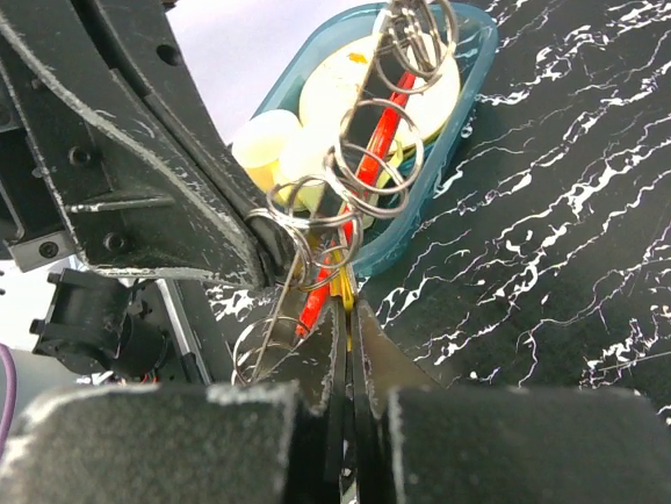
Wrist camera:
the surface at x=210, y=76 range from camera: 67 centimeters
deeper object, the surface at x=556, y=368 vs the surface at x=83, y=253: the surface at x=556, y=368
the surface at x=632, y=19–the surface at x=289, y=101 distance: 43 centimeters
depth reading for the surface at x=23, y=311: 40 centimeters
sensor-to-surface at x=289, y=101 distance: 57 centimeters
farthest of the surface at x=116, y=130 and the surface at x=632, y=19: the surface at x=632, y=19
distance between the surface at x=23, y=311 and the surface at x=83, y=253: 31 centimeters
